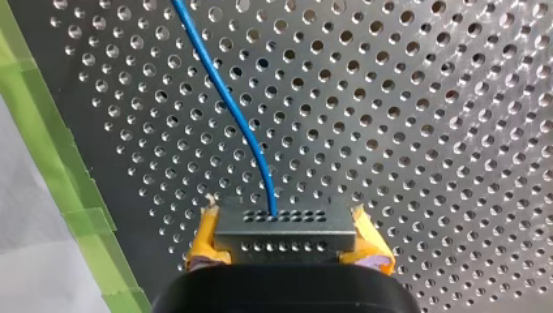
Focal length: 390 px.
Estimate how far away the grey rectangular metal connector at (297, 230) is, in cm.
11.2
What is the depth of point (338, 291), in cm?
8.0
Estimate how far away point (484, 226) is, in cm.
31.9
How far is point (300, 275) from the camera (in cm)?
8.4
